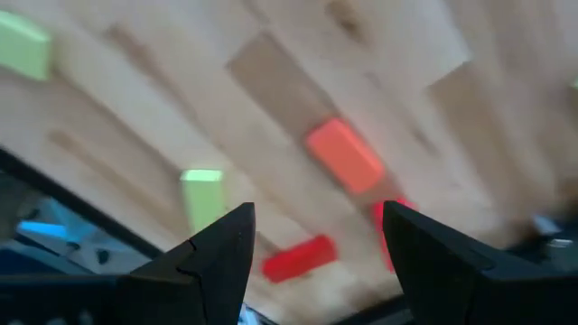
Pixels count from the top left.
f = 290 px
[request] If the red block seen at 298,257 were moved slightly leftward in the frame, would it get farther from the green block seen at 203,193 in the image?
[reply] no
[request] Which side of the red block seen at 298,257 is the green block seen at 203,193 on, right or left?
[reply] left
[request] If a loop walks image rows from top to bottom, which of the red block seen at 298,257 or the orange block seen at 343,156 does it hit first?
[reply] the orange block
